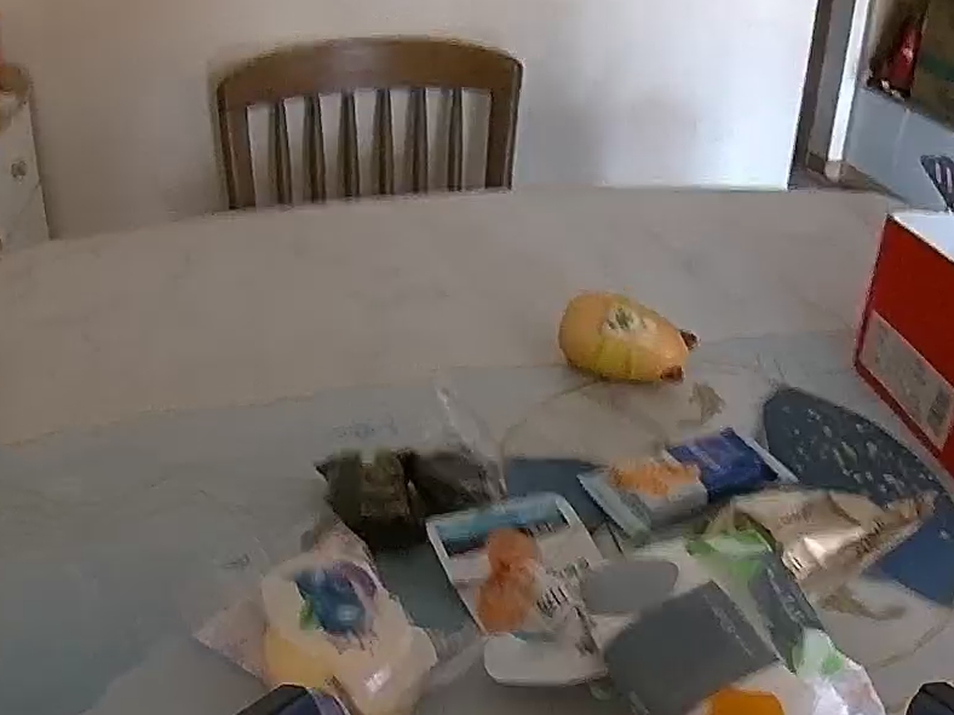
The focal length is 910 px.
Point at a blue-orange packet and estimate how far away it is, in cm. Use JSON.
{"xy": [685, 483], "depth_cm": 44.0}
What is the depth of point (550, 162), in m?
1.453
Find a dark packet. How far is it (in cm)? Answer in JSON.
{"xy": [395, 489], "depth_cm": 39.4}
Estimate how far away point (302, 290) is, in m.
0.601
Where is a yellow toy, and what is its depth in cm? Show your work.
Pixel: (625, 338)
Endpoints: (558, 323), (687, 356)
Size in the image = sqrt((687 - 558)^2 + (356 - 323)^2) = 133 px
Real size: about 7.7 cm
Depth = focal length * real size / size in the image = 910 * 7.7 / 133 = 52.7 cm
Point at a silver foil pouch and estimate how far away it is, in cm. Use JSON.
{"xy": [837, 525], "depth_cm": 37.5}
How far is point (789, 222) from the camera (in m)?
0.798
